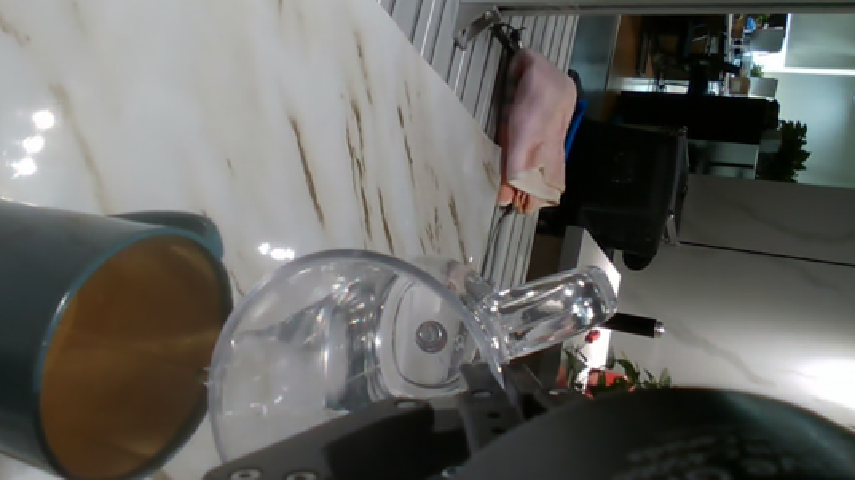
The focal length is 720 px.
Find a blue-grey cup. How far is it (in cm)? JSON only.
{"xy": [39, 313], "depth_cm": 19.7}
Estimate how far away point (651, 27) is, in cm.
474.6
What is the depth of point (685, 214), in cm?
319.4
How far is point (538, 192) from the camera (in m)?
0.907
